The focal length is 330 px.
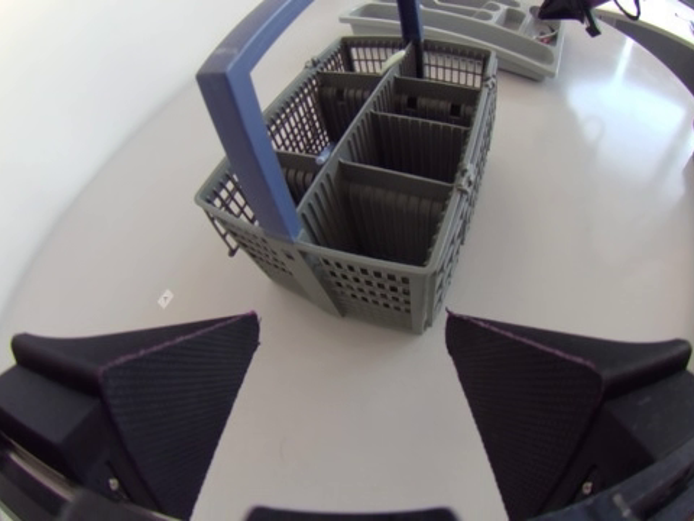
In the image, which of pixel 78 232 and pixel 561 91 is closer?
pixel 561 91

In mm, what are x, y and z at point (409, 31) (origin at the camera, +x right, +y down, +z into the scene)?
(53, -191, 223)

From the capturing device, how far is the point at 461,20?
398 millimetres

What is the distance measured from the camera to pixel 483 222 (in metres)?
0.274

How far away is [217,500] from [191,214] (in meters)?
0.300

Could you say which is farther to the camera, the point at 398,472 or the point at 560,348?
the point at 398,472

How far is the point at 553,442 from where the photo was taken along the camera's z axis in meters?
0.045

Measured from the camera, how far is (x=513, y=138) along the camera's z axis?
315 mm

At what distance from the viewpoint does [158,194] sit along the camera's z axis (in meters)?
0.383

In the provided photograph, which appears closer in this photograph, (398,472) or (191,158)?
(398,472)

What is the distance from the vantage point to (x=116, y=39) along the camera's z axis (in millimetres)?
373

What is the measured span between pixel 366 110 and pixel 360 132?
0.017 meters

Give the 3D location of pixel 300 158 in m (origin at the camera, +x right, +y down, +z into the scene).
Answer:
(-0.030, -0.065, 0.202)

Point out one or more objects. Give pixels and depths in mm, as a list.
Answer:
- basket (367,272): 162 mm

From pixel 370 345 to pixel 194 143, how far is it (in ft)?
1.245

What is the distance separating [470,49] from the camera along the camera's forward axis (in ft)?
0.722

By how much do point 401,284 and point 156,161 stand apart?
44.4 centimetres

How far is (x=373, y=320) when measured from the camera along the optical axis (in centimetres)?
24.1
